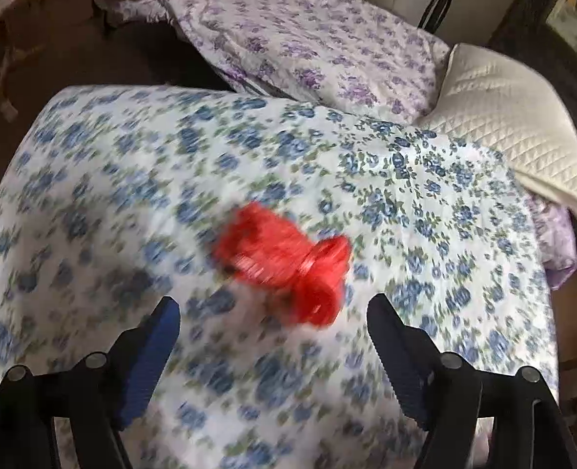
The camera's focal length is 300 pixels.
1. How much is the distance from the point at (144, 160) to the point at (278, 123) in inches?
4.1 in.
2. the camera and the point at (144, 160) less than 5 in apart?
Nope.
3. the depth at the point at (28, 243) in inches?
5.5 in.
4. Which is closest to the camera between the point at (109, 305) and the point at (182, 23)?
The point at (109, 305).
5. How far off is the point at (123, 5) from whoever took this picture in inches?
27.4 in.
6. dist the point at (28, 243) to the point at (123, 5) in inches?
41.6 in.
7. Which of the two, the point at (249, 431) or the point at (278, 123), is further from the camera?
The point at (278, 123).
